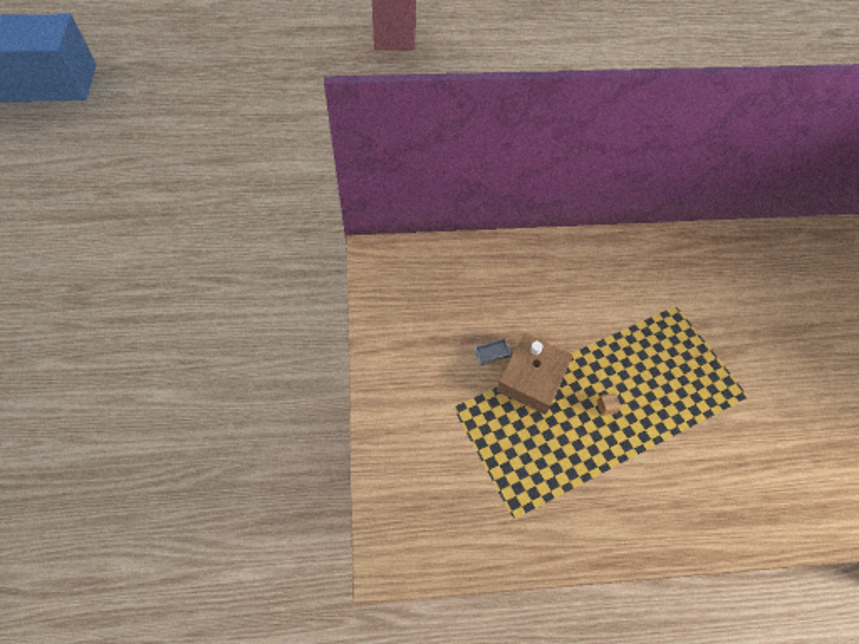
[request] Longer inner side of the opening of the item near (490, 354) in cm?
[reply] 6.1cm
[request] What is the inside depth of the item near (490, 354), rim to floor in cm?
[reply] 1.4cm
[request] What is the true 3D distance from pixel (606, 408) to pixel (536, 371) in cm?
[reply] 14.9cm
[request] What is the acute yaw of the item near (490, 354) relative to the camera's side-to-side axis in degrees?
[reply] 19°
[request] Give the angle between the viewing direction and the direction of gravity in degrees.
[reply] 30°
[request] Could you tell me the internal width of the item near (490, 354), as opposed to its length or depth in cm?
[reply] 3.3cm
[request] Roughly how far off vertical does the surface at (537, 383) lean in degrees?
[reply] 90°
